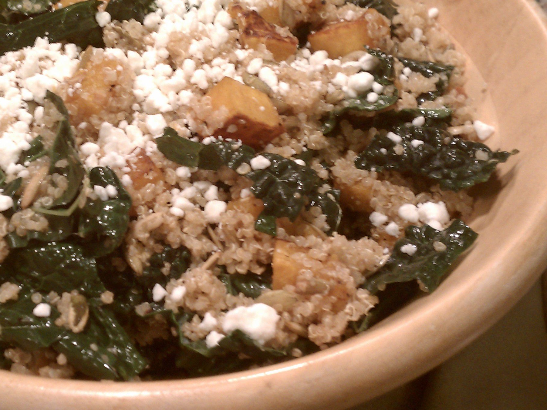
**How far apart, point to point, are the dark green kale at [265, 183] and the golden squash piece at [350, 35]?**
Estimated: 2.8 inches.

**I'd like the distance from the camera to the cooked quinoa at [149, 158].**
Close to 8.5 inches.

**The dark green kale at [265, 183] vs the spot at pixel [478, 299]: is the first one farther from the camera?**
Yes.

